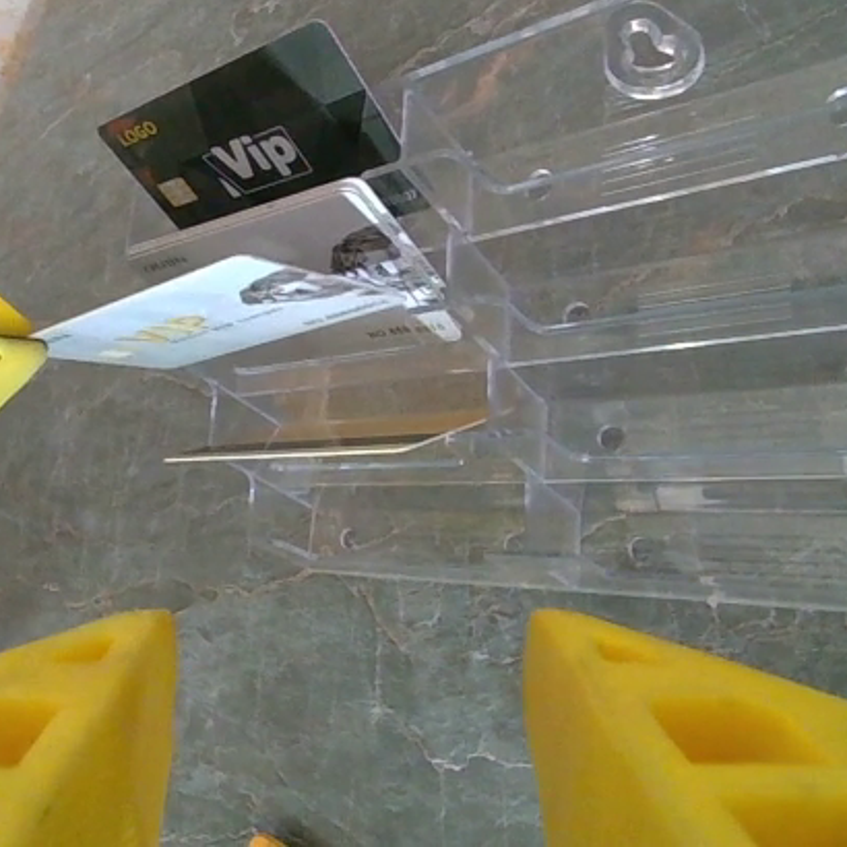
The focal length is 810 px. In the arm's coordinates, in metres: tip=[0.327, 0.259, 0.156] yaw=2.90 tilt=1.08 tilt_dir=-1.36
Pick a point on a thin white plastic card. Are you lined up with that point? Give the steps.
Thin white plastic card: at (228, 312)
Going straight down, the gripper lands at: (723, 693)
Error right in the image: about -0.064 m
Error up in the image: about 0.080 m
Image right, in the arm's axes = (cos(yaw), sin(yaw)) = (cos(2.90), sin(2.90)) = (-0.971, 0.239)
Image up, in the arm's axes = (-sin(yaw), cos(yaw)) = (-0.239, -0.971)
Move = error right * image right + error up * image up = -0.064 * (-0.971, 0.239) + 0.080 * (-0.239, -0.971) = (0.043, -0.093) m
New position = tip + move = (0.327, 0.259) + (0.043, -0.093) = (0.370, 0.166) m
Distance to move = sqrt(0.043^2 + (-0.093)^2) = 0.102 m
Lined up (within 0.02 m)? 0.102 >= 0.02, so no
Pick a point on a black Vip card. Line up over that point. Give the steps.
Black Vip card: at (248, 135)
Going straight down, the gripper lands at: (723, 693)
Error right in the image: about -0.060 m
Error up in the image: about 0.131 m
Image right, in the arm's axes = (cos(yaw), sin(yaw)) = (cos(2.90), sin(2.90)) = (-0.971, 0.239)
Image up, in the arm's axes = (-sin(yaw), cos(yaw)) = (-0.239, -0.971)
Move = error right * image right + error up * image up = -0.060 * (-0.971, 0.239) + 0.131 * (-0.239, -0.971) = (0.027, -0.142) m
New position = tip + move = (0.327, 0.259) + (0.027, -0.142) = (0.354, 0.117) m
Distance to move = sqrt(0.027^2 + (-0.142)^2) = 0.145 m
Lined up before the move (within 0.02 m)? 0.145 >= 0.02, so no
